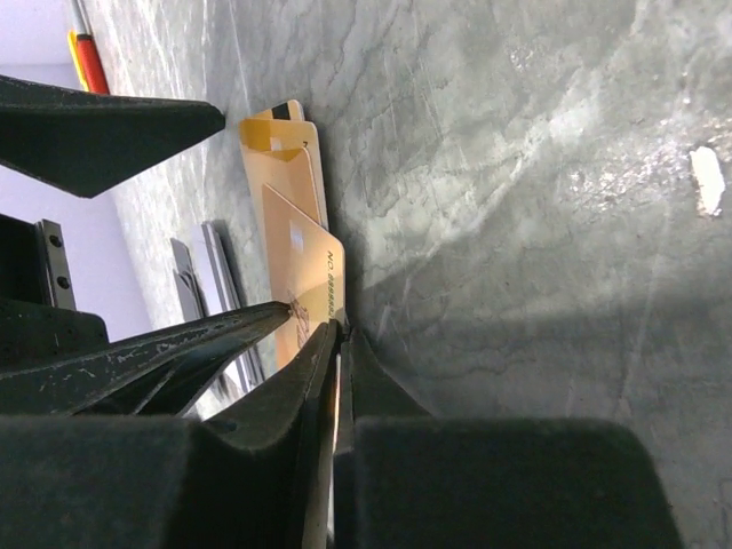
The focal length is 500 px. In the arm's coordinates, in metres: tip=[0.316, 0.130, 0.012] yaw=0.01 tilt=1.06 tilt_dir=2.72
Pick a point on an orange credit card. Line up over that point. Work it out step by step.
Orange credit card: at (307, 252)
Going straight down, the gripper lands at: (357, 329)
Gap right in the image ≈ -0.018 m
Gap up in the image ≈ 0.021 m
Image right, in the arm's axes = (cos(yaw), sin(yaw)) = (cos(0.01), sin(0.01)) = (1.000, 0.010)
Image up, in the arm's axes = (-sin(yaw), cos(yaw)) = (-0.010, 1.000)
Move = gap right × image right + gap up × image up = -0.018 × (1.000, 0.010) + 0.021 × (-0.010, 1.000) = (-0.018, 0.021) m
Goal = tip + move = (0.316, 0.130) + (-0.018, 0.021) = (0.298, 0.151) m
Distance to move = √((-0.018)² + 0.021²) = 0.028 m
Lined up to begin with (within 0.02 m)? 0.028 ≥ 0.02, so no
